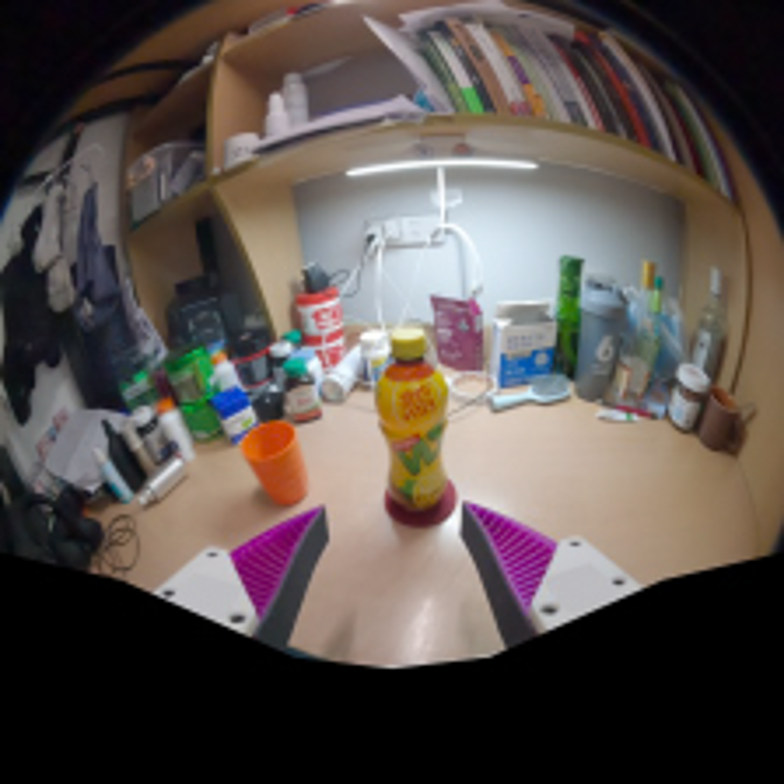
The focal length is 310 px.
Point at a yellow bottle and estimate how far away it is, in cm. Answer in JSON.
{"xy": [411, 397], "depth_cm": 23.9}
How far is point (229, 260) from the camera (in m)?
0.846
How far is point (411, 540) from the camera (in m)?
0.315
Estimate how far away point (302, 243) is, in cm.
76.2
